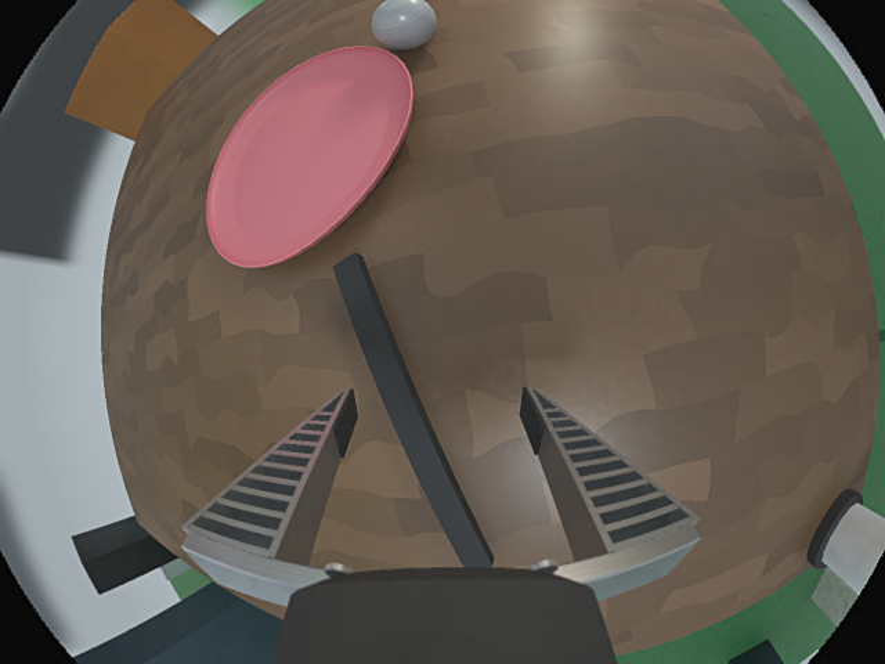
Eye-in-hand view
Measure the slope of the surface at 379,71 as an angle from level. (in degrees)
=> 21°
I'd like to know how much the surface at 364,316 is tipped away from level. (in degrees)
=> 0°
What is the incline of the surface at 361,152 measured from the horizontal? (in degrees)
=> 0°
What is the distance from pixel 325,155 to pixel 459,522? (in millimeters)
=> 286 millimeters
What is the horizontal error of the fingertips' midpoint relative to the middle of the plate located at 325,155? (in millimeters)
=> 245 millimeters
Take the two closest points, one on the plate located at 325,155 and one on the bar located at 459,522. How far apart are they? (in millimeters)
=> 21 millimeters
